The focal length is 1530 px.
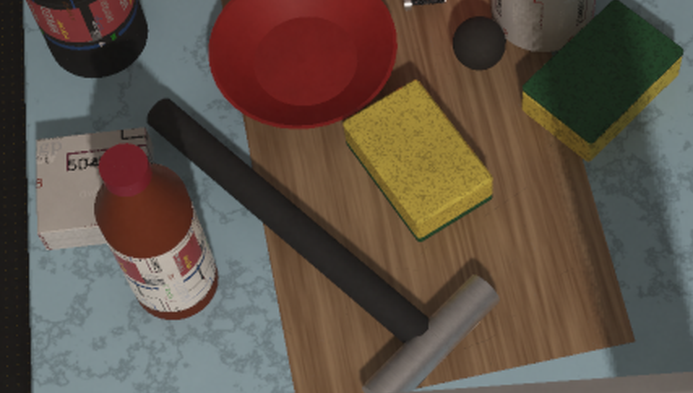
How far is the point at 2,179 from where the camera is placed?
209.4cm

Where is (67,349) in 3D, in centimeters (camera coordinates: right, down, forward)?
(-19.4, 10.7, 107.8)

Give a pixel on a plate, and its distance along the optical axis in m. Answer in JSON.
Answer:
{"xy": [302, 47], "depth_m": 1.169}

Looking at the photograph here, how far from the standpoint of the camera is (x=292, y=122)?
1121 mm

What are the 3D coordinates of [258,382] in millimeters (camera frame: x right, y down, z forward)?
(-60, 128, 1055)

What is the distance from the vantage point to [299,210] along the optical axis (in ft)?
3.572

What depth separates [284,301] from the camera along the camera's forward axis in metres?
1.081

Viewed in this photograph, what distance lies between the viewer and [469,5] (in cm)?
117.9

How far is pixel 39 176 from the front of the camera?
1110mm

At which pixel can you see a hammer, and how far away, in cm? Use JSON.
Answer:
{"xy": [335, 260], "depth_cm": 106.4}

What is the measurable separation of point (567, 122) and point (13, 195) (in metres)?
1.162

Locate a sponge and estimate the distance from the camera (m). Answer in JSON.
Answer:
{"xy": [601, 80], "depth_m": 1.101}

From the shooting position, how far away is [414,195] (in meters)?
1.073

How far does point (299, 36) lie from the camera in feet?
3.852
